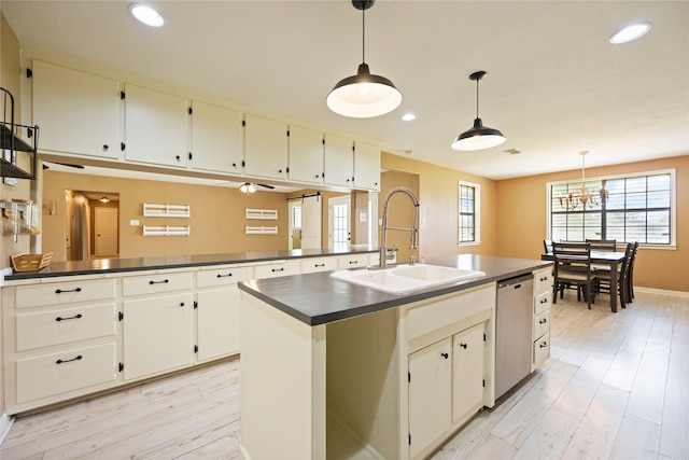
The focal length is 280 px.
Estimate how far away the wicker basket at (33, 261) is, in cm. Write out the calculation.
Edge pixels: (10, 262), (51, 260)
True span ~ 25.9 cm
Span in pixels = sqrt((51 - 10)**2 + (262 - 260)**2) = 41 px
Depth = focal length * true span / span in pixels = 280 * 25.9 / 41 = 176.9 cm
